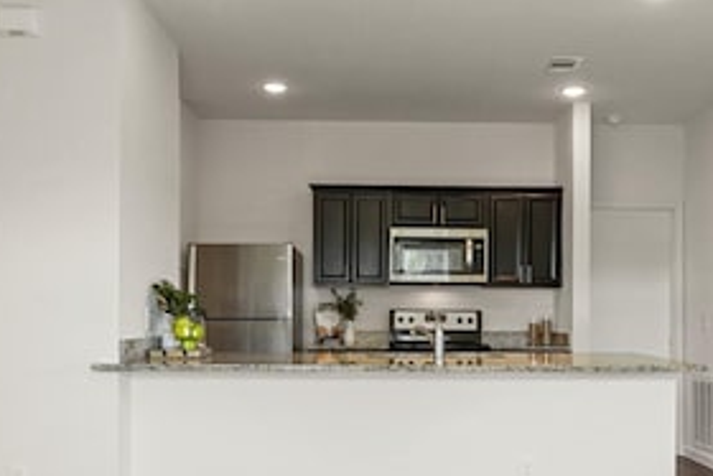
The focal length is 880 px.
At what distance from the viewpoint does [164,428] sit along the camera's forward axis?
4.33m

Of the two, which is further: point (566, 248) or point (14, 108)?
point (566, 248)

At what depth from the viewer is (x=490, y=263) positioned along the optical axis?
21.9ft

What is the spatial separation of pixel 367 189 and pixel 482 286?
1.16 meters

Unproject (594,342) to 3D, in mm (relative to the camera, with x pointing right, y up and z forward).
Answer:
(1949, -856, 7019)

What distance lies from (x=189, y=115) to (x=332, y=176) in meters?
1.18

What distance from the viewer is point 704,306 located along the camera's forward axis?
6481 mm

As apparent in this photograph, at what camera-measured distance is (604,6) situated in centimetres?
441

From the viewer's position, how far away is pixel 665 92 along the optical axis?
6.08 meters

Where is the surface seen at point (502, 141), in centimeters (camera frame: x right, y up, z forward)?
(120, 78, 712)

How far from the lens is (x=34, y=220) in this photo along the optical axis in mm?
4117

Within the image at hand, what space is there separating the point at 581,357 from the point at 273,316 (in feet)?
7.23

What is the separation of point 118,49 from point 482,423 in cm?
250

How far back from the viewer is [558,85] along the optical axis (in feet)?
19.4

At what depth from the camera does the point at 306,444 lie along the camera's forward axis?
4.34 meters

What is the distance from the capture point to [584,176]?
6.40 m

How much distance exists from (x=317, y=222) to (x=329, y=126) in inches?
33.8

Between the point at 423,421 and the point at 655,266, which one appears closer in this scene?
the point at 423,421

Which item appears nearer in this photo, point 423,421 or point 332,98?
point 423,421

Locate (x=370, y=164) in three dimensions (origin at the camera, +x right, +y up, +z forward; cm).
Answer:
(12, 58, 707)

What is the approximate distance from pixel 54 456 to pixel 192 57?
2.55 metres
